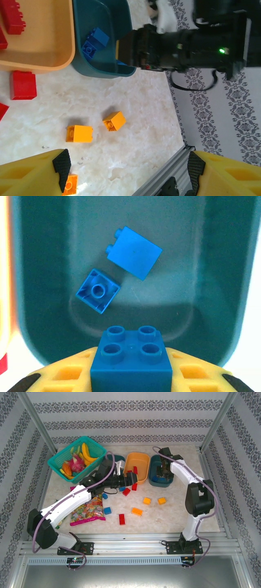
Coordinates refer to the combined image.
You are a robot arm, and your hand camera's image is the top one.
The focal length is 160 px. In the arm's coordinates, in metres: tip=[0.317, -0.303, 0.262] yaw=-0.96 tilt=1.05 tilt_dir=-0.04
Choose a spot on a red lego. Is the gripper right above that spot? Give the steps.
Red lego: at (22, 85)
Where the gripper would land: (18, 152)
Error right in the picture ≈ -0.019 m, after correcting for the viewing angle (in raw pixels, the point is right of the landing spot)
Error up in the picture ≈ 0.100 m
Picture right, in the arm's axes = (cos(yaw), sin(yaw)) = (cos(-0.96), sin(-0.96)) = (0.574, -0.819)
Picture up, in the arm's axes = (-sin(yaw), cos(yaw)) = (0.819, 0.574)
Move = error right × picture right + error up × picture up = -0.019 × (0.574, -0.819) + 0.100 × (0.819, 0.574) = (0.071, 0.073) m
Target = tip + move = (0.317, -0.303) + (0.071, 0.073) = (0.388, -0.230) m
Distance to move = √(0.071² + 0.073²) = 0.102 m
Lined up (within 0.02 m)? 0.102 ≥ 0.02, so no
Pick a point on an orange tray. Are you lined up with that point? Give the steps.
Orange tray: at (49, 49)
Where the gripper would land: (18, 152)
Error right in the picture ≈ 0.016 m
Error up in the picture ≈ 0.195 m
Picture right, in the arm's axes = (cos(yaw), sin(yaw)) = (cos(-0.96), sin(-0.96)) = (0.574, -0.819)
Picture up, in the arm's axes = (-sin(yaw), cos(yaw)) = (0.819, 0.574)
Move = error right × picture right + error up × picture up = 0.016 × (0.574, -0.819) + 0.195 × (0.819, 0.574) = (0.169, 0.099) m
Target = tip + move = (0.317, -0.303) + (0.169, 0.099) = (0.486, -0.204) m
Distance to move = √(0.169² + 0.099²) = 0.196 m
Lined up (within 0.02 m)? 0.196 ≥ 0.02, so no
